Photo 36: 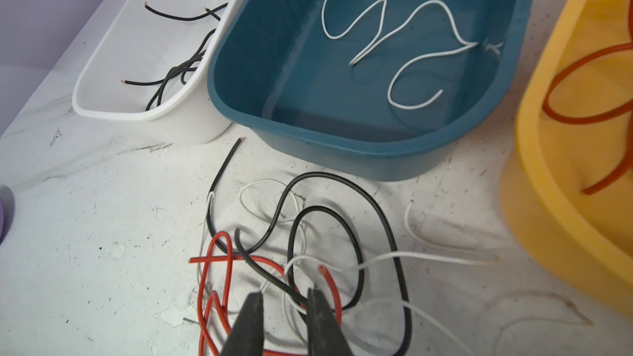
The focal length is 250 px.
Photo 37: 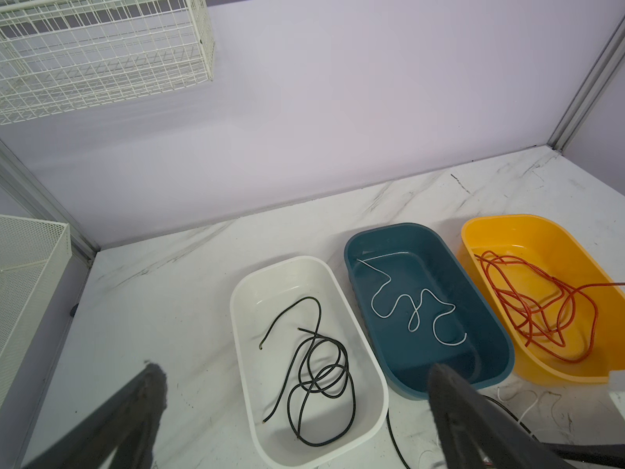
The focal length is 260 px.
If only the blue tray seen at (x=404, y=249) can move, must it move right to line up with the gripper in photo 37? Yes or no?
no
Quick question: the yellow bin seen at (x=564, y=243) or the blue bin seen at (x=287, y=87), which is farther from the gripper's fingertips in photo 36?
the blue bin
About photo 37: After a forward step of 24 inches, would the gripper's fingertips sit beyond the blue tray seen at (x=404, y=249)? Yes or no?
yes
